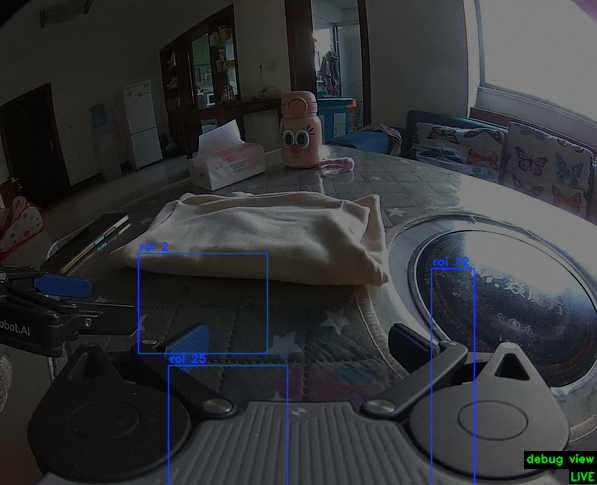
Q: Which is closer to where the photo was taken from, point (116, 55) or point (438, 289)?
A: point (438, 289)
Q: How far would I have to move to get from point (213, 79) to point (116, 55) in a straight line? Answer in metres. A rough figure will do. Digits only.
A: 2.1
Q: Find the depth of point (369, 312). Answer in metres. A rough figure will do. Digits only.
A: 0.2
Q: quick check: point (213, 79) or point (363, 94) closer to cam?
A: point (363, 94)
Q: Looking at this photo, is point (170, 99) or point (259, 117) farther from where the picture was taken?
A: point (170, 99)
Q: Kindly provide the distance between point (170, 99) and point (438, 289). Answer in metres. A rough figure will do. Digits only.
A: 5.1
